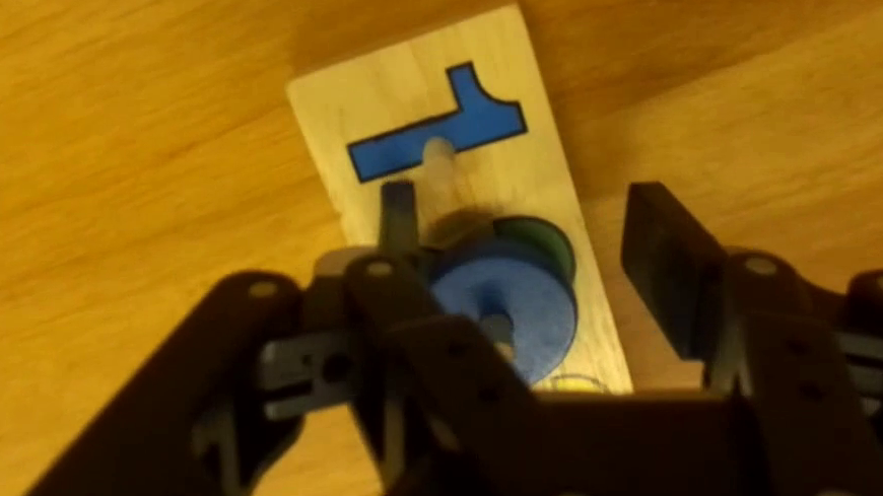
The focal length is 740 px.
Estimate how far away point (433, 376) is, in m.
0.090
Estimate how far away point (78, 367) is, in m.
0.205
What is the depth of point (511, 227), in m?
0.174
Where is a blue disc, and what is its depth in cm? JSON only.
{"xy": [492, 277], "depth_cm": 16.5}
